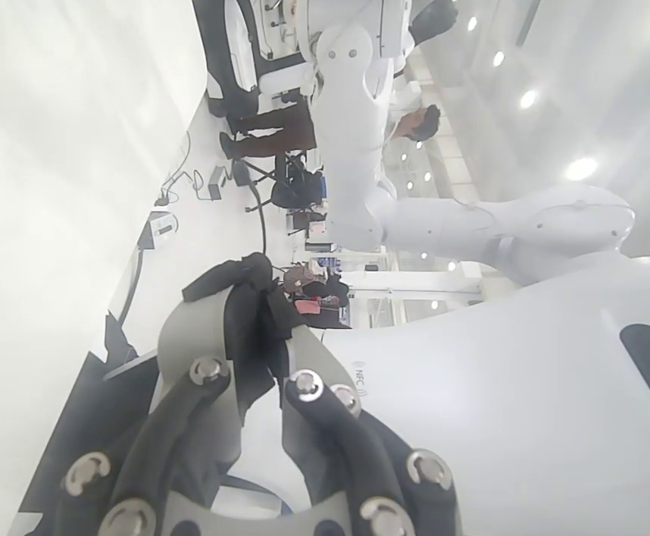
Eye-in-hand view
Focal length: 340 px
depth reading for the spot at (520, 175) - 5168 mm.
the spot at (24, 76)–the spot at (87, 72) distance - 81 mm.
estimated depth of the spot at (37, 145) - 238 mm.
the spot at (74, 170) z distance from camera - 276 mm.
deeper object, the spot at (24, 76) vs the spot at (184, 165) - The spot at (184, 165).
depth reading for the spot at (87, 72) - 301 mm.
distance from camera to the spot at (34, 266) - 228 mm.
